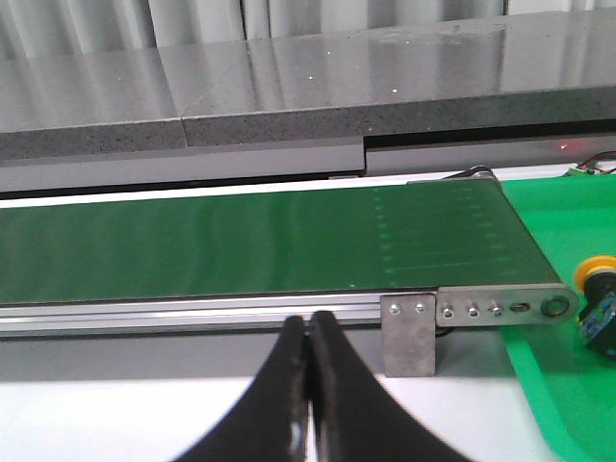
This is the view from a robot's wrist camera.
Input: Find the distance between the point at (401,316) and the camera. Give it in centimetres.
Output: ~30.0 centimetres
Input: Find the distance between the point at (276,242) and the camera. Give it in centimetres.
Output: ~35.9 centimetres
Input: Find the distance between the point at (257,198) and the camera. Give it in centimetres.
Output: ~42.6 centimetres
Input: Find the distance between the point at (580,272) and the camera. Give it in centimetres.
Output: ~36.1 centimetres
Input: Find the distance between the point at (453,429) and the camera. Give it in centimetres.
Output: ~28.7 centimetres
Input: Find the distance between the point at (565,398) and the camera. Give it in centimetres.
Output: ~29.3 centimetres
